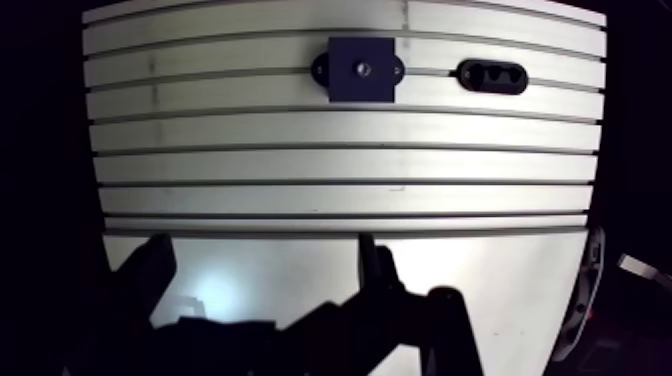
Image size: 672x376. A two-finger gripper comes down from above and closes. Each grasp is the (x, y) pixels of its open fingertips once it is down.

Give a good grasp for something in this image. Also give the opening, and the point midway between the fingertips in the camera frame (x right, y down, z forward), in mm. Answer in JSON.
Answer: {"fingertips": [[321, 69], [398, 70]], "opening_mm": 90, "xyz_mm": [33, -150, 428]}

